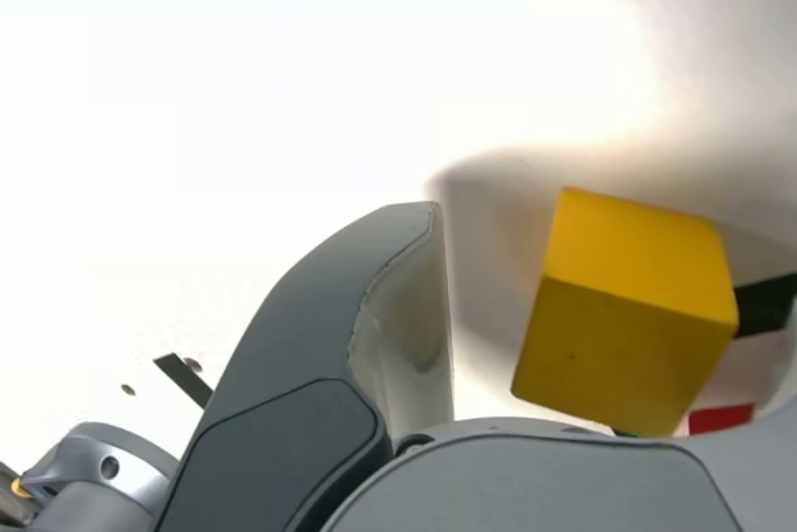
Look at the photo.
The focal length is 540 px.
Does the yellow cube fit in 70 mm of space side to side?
yep
